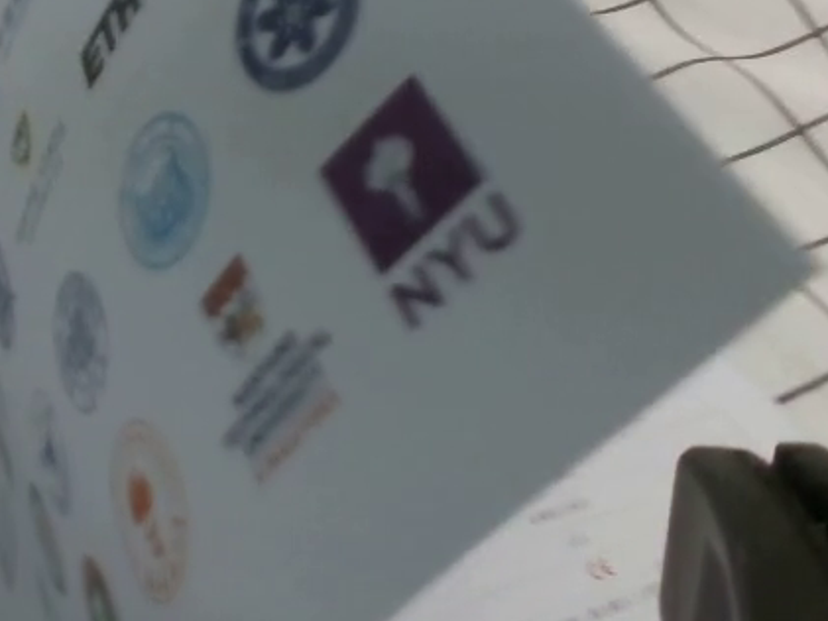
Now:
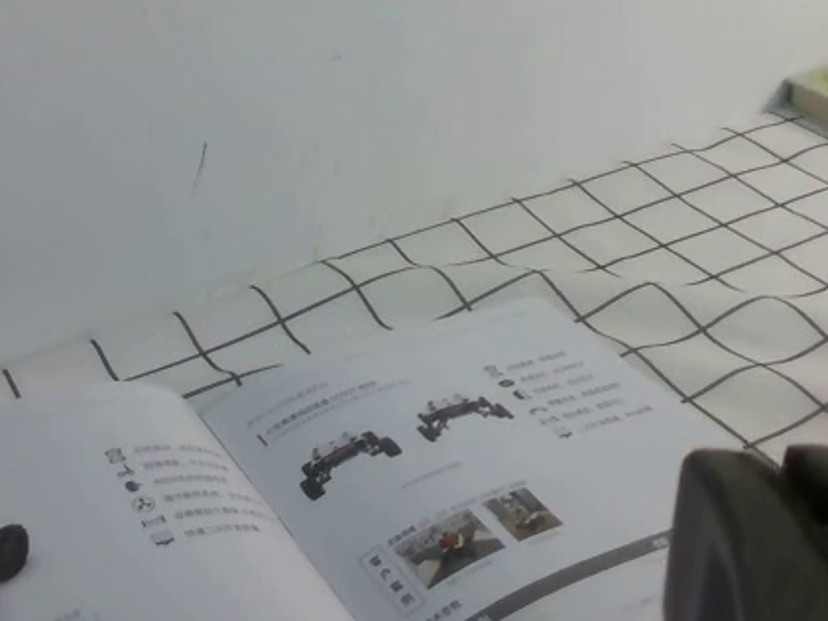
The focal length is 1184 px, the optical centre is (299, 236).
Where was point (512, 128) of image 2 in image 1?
out of view
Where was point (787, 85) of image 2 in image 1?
out of view
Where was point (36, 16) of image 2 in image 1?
out of view
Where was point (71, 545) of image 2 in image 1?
out of view
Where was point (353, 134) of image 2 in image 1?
out of view
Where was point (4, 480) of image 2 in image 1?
out of view
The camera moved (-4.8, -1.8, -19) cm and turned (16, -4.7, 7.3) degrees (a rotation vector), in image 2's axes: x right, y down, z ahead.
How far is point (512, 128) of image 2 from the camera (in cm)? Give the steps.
In image 1: out of view, so can't triangulate
Depth by eye ≈ 75.9 cm
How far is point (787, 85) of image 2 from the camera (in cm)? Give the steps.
In image 1: out of view, so can't triangulate
Depth by eye ≈ 88.5 cm
